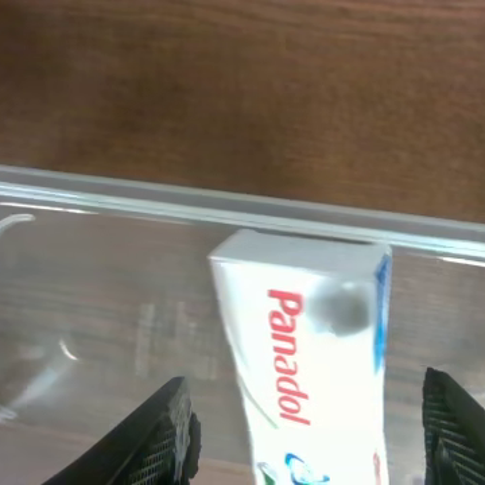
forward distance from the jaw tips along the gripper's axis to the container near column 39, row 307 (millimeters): 108
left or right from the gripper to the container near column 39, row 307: left
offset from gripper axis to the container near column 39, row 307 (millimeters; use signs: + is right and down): -123, 47
